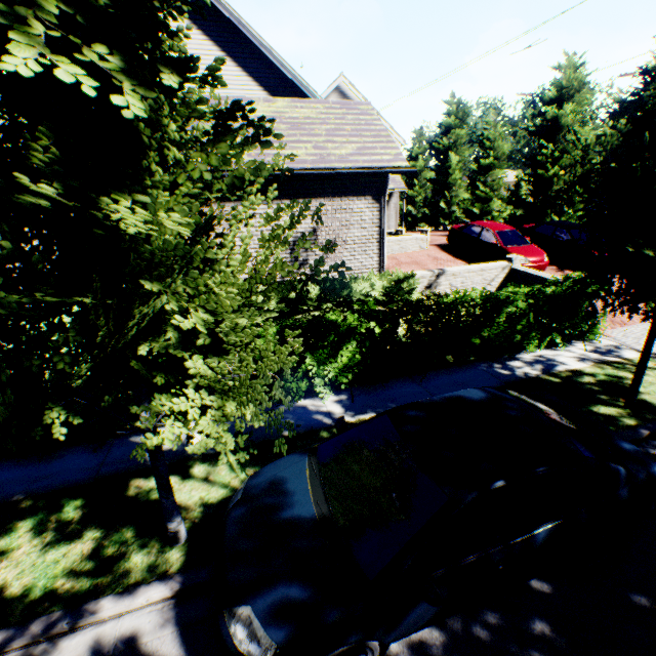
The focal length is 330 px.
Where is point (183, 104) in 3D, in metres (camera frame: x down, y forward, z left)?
(-1.60, 2.34, 1.03)

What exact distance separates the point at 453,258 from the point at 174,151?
15.7 meters

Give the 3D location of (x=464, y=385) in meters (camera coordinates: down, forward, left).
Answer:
(1.29, 7.29, -3.04)

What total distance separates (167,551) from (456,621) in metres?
3.35

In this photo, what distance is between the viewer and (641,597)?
11.3 feet

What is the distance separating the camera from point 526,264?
535 inches

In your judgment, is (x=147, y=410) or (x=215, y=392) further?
(x=215, y=392)

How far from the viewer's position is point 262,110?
33.4 feet

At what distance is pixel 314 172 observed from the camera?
886 cm

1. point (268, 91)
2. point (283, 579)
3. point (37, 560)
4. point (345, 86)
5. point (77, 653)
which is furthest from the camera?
point (345, 86)

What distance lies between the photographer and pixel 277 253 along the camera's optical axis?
147 inches

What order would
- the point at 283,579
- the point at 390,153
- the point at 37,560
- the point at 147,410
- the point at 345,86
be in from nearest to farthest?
the point at 147,410 → the point at 283,579 → the point at 37,560 → the point at 390,153 → the point at 345,86

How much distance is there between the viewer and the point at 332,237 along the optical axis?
10.0 metres

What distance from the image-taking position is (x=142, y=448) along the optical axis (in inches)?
120

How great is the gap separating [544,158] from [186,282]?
2628 cm

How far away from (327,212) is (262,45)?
377 inches

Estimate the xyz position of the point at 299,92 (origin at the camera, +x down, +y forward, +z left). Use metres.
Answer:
(-10.78, 15.03, 1.29)

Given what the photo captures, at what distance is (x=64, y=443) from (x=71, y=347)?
449 centimetres

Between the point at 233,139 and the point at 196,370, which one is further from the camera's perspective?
the point at 196,370

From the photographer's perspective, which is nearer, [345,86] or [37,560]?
[37,560]

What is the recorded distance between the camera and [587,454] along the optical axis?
3.37m

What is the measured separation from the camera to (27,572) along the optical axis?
3.87m

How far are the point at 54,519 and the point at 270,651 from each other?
152 inches
